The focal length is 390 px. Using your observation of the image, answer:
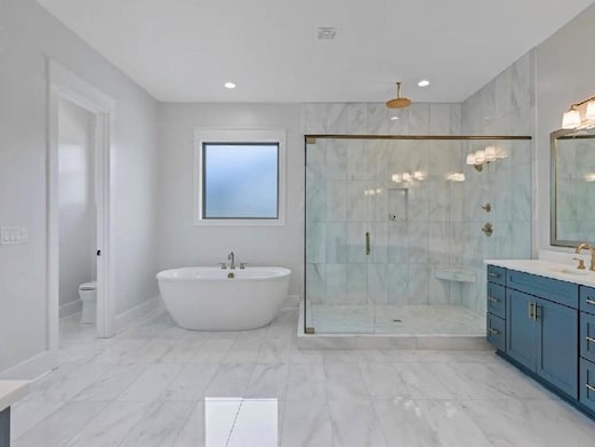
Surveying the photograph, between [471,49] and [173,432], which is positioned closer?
[173,432]

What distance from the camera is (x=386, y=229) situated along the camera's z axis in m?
4.30

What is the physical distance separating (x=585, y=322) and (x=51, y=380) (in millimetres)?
3615

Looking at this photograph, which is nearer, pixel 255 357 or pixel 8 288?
pixel 8 288

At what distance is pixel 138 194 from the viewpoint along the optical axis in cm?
478

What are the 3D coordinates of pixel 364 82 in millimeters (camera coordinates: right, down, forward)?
(778, -1604, 4421)

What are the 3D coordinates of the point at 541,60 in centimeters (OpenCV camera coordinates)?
(223, -149, 343)

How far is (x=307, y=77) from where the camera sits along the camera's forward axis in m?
4.29

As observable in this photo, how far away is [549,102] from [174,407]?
151 inches

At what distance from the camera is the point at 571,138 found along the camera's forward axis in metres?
3.05

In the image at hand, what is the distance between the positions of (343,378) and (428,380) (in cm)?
63

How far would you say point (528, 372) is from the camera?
9.29 feet

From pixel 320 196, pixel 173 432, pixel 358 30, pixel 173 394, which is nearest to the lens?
pixel 173 432

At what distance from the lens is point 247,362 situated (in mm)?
3226

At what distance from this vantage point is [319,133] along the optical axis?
5.22 meters

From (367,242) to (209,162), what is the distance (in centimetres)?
260

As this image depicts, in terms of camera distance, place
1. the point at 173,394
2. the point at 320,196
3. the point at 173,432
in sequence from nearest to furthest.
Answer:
1. the point at 173,432
2. the point at 173,394
3. the point at 320,196

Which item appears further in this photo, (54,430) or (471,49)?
(471,49)

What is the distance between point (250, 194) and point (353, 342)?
106 inches

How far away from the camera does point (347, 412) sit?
2.32 metres

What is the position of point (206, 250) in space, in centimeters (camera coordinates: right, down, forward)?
(-122, 37, 531)

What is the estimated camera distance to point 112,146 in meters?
4.16

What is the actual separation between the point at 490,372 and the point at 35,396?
3.25 meters
